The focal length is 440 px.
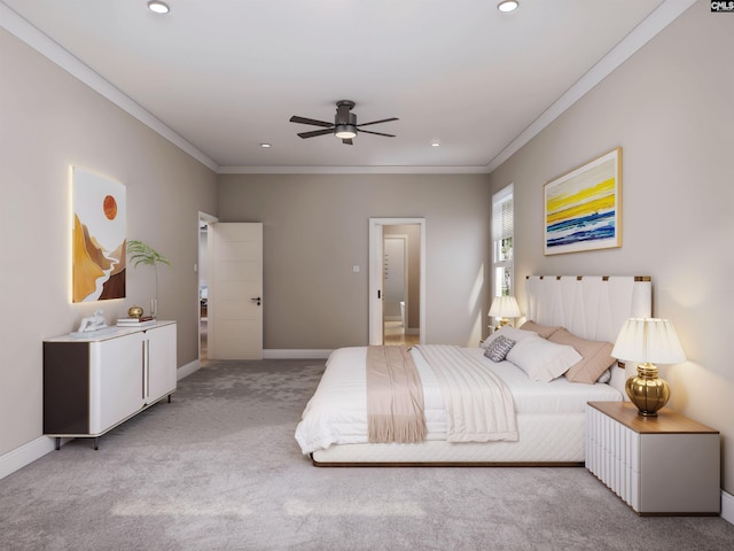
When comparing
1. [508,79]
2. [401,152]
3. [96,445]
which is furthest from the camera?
[401,152]

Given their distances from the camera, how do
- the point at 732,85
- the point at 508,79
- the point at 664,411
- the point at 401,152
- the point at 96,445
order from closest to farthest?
1. the point at 732,85
2. the point at 664,411
3. the point at 96,445
4. the point at 508,79
5. the point at 401,152

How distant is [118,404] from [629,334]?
11.6 ft

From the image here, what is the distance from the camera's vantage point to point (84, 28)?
2.96 meters

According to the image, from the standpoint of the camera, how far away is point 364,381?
3219 millimetres

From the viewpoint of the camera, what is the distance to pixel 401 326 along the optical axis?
34.9 ft

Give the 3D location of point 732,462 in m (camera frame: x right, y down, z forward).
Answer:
(1.86, 0.95, 2.23)

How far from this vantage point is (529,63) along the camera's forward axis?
3.45m

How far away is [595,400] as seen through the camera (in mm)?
2943

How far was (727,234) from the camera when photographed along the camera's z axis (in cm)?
225

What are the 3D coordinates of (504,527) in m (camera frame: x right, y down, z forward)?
(0.69, 1.27, 2.22)

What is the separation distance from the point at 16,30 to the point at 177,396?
3369 millimetres

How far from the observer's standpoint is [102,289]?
3699 millimetres

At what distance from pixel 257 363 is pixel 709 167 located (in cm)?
562

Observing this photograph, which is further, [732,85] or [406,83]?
[406,83]

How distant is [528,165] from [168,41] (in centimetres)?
384

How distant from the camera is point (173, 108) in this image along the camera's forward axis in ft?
14.4

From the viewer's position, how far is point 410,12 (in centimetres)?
277

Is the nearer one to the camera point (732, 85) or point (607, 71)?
point (732, 85)

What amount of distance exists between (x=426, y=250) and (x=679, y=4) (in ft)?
14.8

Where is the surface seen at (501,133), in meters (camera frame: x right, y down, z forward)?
(1.59, -1.67, 5.18)

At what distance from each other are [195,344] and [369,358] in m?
3.01

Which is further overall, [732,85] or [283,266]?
[283,266]
